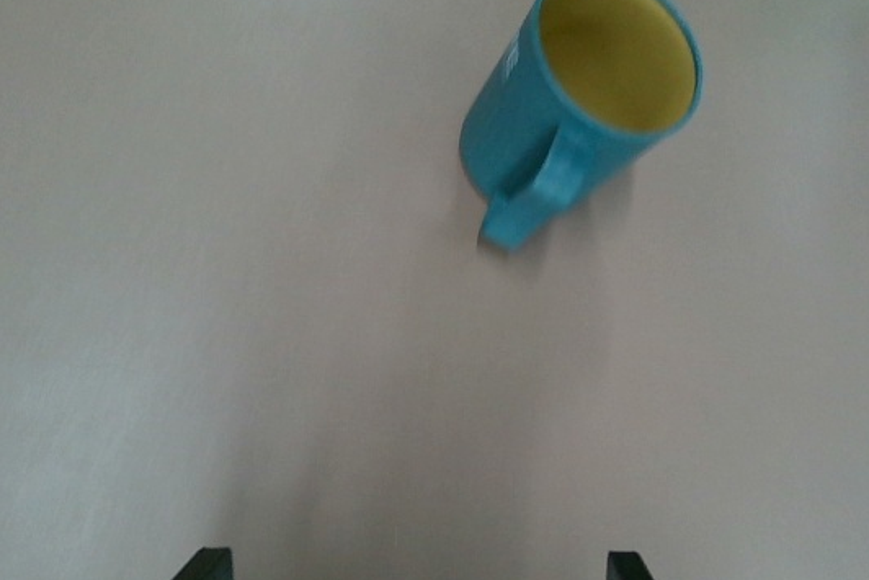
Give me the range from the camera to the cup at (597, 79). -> About 30.1 cm from the camera.
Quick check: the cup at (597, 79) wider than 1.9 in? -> Yes.
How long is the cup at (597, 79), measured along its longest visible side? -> It measures roughly 11.5 cm.
